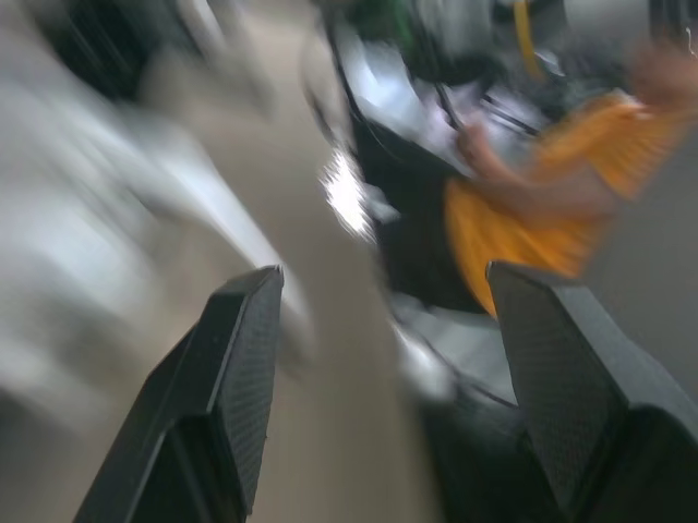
### What's the straight distance from point 480,197 over to point 262,408? Measure in cm. Tell me briefly.
My estimate is 100.9 centimeters.

### What's the distance to point 269,372 from the camera position? Measure in cm. Tell me briefly.
Looks like 8.6 centimeters.

### Find the distance between point 272,329 and the camera. Measure in cm. Tell me briefly.
The camera is 9.1 centimeters from point 272,329.

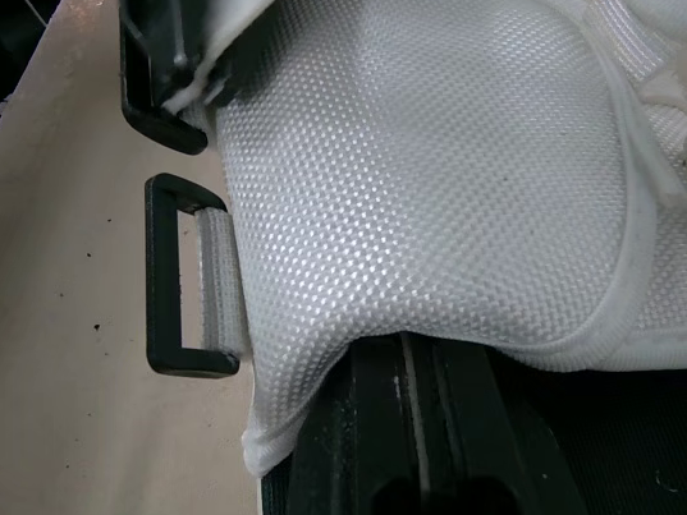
### What's the straight distance from point 265,317 over to point 586,196? Measure in cm. Tell me briefly.
My estimate is 5.0 centimeters.

### What's the distance to point 636,183 from the camera position? Measure in cm. Tell me briefly.
Looks like 7.9 centimeters.

### Find the distance between point 521,142 and the camera. Measure in cm. Tell me briefly.
The camera is 7.7 centimeters from point 521,142.

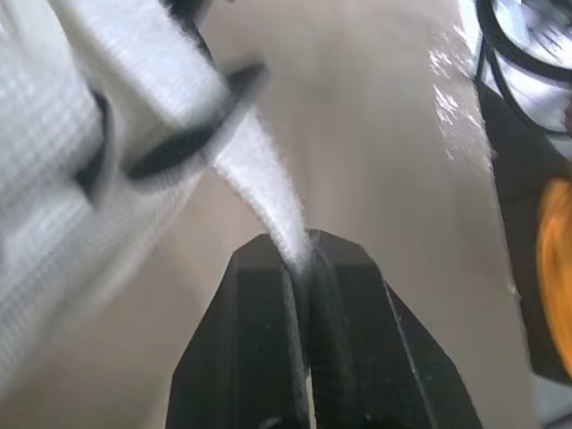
### What's the straight distance from point 462,421 over to point 327,190? Measure in cm. Tell me briefly.
My estimate is 10.9 centimeters.

### What's the distance to point 327,190 from the camera position? Measure in cm. Tell me briefly.
Looks like 16.6 centimeters.

### Find the distance between point 407,127 and the camera. Measure in cm. Tell me briefly.
The camera is 22.0 centimeters from point 407,127.

